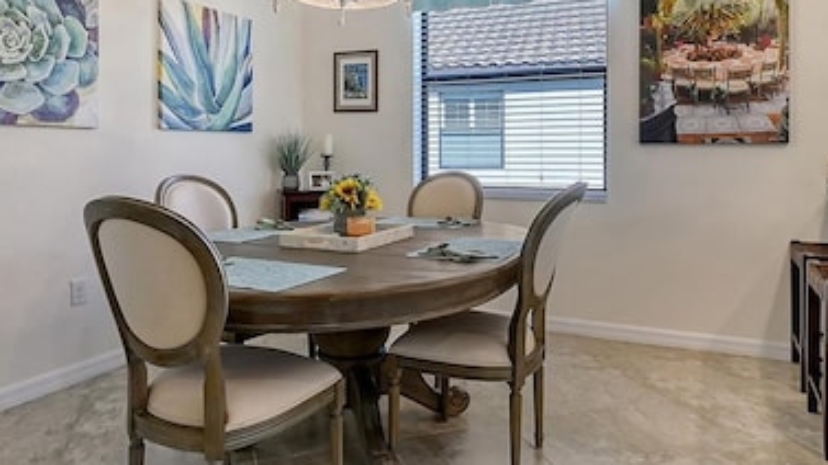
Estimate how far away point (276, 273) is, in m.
1.901
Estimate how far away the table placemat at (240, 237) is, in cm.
258.5
